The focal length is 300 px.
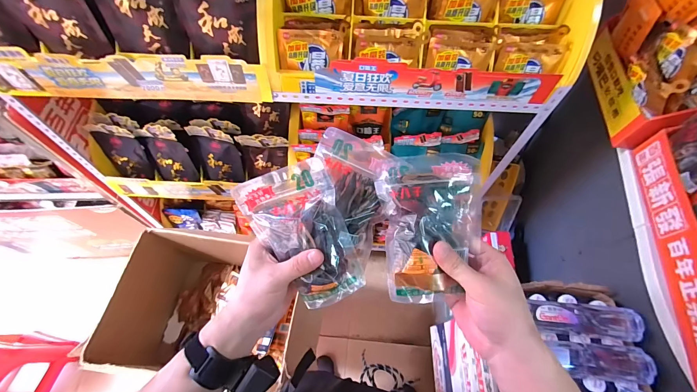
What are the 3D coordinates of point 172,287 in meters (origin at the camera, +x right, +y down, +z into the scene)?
(-0.640, 0.334, 1.106)

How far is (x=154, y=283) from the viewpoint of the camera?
1017mm

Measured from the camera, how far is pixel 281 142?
2.985ft

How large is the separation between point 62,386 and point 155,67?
4.514ft

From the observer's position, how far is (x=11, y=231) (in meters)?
1.160

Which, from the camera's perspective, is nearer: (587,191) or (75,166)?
(587,191)

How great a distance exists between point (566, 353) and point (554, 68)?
1.890 feet

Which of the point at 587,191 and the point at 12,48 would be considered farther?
the point at 587,191

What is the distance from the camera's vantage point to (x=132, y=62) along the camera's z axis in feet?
1.989

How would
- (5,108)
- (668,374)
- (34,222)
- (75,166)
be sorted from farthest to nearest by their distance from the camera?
(34,222)
(75,166)
(5,108)
(668,374)

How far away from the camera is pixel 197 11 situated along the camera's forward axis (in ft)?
1.838

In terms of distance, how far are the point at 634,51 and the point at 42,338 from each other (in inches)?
87.58

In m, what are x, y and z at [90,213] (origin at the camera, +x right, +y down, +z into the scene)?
(-1.005, 0.069, 1.183)

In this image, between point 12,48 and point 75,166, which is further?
point 75,166

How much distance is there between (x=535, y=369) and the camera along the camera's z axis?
11.26 inches

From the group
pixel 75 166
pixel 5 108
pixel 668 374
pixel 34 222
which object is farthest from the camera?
pixel 34 222

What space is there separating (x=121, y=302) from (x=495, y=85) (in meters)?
1.137

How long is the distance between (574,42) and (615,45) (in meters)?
0.205

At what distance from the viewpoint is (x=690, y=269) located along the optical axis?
0.526 metres

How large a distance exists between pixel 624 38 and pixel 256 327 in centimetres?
94.6

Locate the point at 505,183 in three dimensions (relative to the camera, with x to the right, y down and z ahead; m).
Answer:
(0.566, -0.046, 1.094)

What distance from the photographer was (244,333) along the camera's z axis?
344 mm

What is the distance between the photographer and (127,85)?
0.648m
